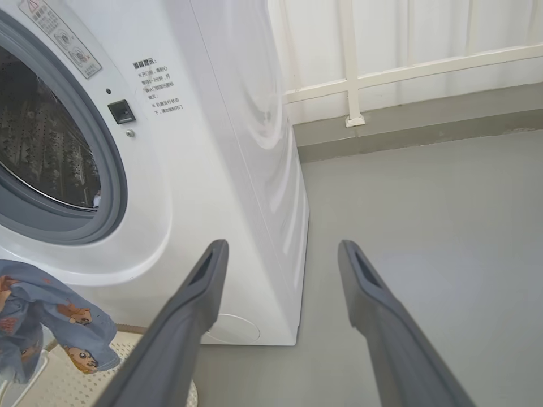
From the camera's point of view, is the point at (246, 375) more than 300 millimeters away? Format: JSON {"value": true}
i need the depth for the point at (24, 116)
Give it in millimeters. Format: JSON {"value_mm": 549}
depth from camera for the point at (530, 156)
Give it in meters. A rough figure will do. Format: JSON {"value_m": 0.78}
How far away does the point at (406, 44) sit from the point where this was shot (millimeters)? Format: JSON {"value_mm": 920}
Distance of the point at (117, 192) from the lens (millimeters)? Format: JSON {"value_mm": 348}
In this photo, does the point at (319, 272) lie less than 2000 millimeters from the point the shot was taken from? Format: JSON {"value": true}
